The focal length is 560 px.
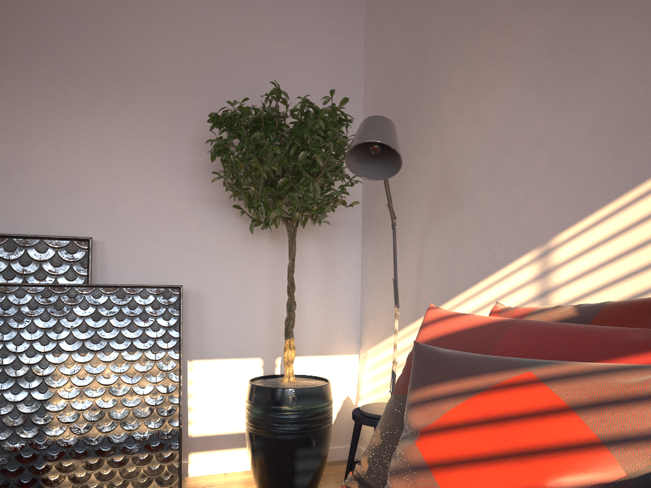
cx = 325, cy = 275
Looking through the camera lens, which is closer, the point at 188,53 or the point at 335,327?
the point at 188,53

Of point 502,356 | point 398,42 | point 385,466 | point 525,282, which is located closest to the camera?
point 502,356

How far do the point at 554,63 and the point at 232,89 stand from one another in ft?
5.78

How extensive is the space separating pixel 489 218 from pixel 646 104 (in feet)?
2.44

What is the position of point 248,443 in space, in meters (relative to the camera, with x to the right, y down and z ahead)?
(-0.37, 0.82, 2.73)

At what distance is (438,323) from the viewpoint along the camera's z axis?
5.26 ft

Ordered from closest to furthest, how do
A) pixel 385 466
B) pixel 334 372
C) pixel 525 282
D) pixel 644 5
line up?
pixel 385 466 < pixel 644 5 < pixel 525 282 < pixel 334 372

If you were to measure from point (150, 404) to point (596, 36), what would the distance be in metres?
2.37

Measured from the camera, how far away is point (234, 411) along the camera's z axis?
3.09 m

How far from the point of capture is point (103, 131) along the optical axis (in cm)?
285

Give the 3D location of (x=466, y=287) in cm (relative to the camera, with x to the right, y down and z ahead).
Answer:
(60, 5, 240)

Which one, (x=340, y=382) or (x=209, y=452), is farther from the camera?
(x=340, y=382)

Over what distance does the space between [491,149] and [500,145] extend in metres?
0.05

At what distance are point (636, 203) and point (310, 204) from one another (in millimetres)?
1450

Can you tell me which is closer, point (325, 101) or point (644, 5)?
point (644, 5)

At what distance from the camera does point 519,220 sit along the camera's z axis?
2109 millimetres

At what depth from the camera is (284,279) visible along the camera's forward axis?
126 inches

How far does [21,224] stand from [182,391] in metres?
1.11

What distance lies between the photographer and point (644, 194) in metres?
1.62

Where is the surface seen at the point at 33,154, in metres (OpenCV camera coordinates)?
(-1.42, -0.58, 2.74)

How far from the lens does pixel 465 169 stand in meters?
2.43

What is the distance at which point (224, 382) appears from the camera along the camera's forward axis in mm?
3068

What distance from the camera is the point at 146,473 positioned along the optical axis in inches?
104
